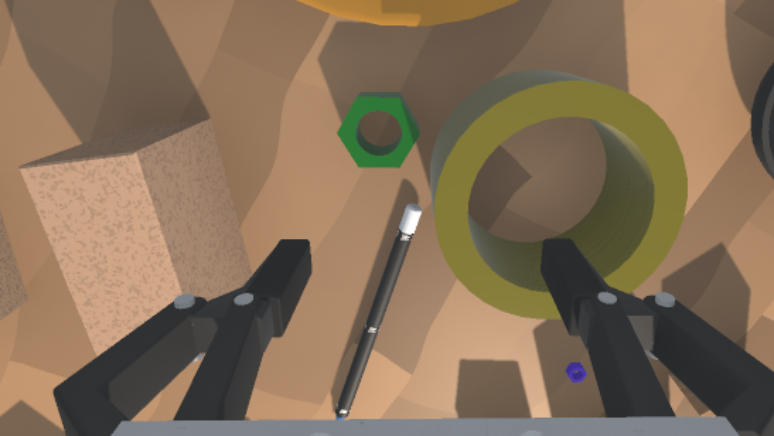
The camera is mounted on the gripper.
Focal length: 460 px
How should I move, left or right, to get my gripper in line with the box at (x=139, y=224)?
Left, that's it.
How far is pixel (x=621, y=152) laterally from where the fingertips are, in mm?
Approximately 87 millimeters to the right.
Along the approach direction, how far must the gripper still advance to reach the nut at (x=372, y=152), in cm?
I'd say 6.4 centimeters.
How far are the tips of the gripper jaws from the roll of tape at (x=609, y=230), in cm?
My estimate: 10.3 centimeters.
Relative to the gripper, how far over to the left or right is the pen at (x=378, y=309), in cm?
Should be 2.6 centimeters to the left.
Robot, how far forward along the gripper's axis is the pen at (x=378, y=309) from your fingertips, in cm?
Still 6.8 centimeters.
